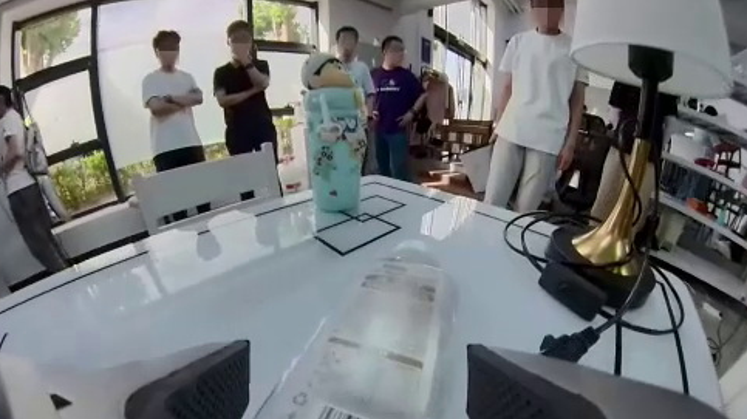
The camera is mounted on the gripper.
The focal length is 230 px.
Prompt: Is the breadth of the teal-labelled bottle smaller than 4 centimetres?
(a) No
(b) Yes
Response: (a) No

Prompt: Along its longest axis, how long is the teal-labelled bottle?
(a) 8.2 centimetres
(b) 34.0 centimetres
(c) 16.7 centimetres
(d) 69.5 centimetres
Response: (c) 16.7 centimetres

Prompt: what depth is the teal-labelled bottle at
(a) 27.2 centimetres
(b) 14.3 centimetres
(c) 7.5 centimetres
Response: (a) 27.2 centimetres

